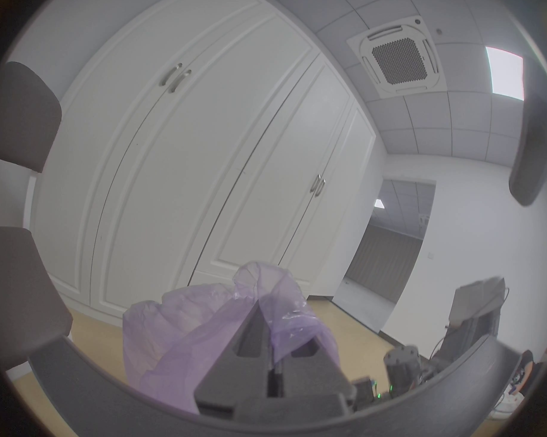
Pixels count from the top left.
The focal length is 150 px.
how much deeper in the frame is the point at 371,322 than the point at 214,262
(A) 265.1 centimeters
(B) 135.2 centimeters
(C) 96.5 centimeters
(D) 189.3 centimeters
(B) 135.2 centimeters

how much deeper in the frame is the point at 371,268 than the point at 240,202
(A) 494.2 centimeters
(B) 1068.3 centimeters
(A) 494.2 centimeters

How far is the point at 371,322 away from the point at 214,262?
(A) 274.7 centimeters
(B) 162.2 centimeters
(A) 274.7 centimeters

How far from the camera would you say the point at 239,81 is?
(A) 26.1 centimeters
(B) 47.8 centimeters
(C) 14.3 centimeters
(B) 47.8 centimeters

